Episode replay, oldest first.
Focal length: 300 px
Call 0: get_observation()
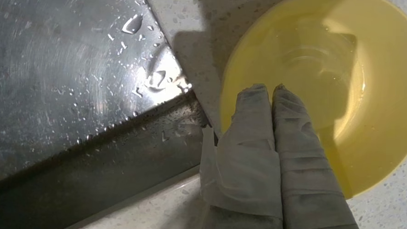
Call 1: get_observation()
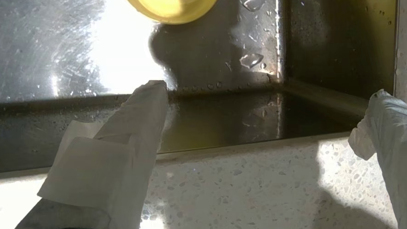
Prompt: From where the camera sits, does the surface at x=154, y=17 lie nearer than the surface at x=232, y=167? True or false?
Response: false

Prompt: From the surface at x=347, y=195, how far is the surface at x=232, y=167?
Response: Looks like 0.094 m.

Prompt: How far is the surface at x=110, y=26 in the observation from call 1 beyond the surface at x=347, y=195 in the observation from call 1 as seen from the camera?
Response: By about 0.172 m.

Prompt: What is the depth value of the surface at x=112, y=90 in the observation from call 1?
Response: Roughly 0.391 m.

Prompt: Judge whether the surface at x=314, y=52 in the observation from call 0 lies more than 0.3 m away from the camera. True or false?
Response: false

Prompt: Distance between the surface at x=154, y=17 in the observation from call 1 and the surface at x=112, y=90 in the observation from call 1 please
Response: About 0.107 m.

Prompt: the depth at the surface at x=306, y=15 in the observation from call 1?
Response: It's about 0.342 m away.

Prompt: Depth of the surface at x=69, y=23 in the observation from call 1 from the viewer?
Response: 0.378 m, roughly.

